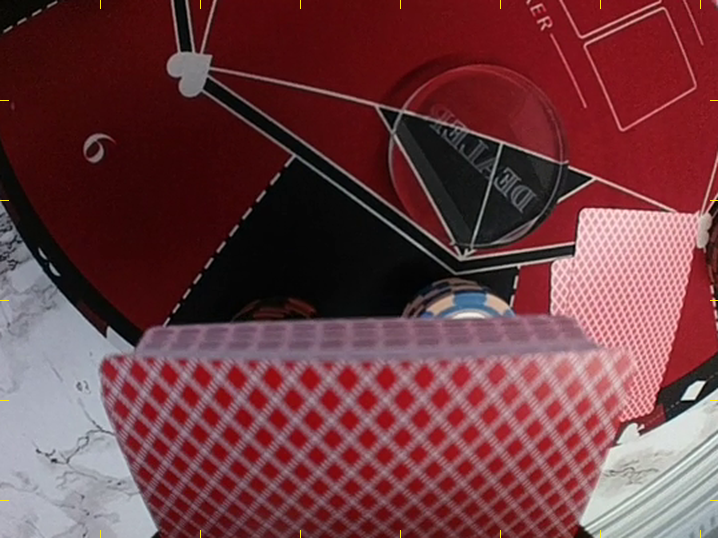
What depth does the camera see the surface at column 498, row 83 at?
Roughly 12.8 centimeters.
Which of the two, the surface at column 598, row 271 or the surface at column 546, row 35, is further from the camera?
The surface at column 598, row 271 is the more distant one.
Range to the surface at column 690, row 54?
13.2 centimeters or so.
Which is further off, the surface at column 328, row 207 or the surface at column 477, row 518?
The surface at column 328, row 207 lies farther out.
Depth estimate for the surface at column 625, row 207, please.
Its depth is about 15.1 centimeters.
